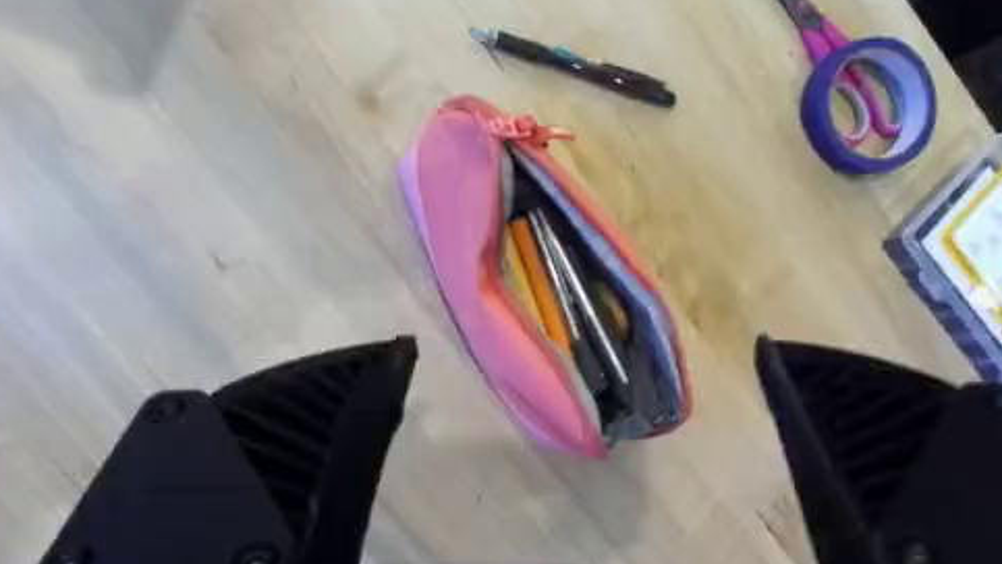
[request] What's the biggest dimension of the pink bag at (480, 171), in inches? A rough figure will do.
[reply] It's 9 in long.
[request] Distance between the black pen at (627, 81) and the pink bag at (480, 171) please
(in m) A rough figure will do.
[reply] Just about 0.16 m.
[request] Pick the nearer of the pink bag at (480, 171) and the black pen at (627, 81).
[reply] The pink bag is closer to the camera.
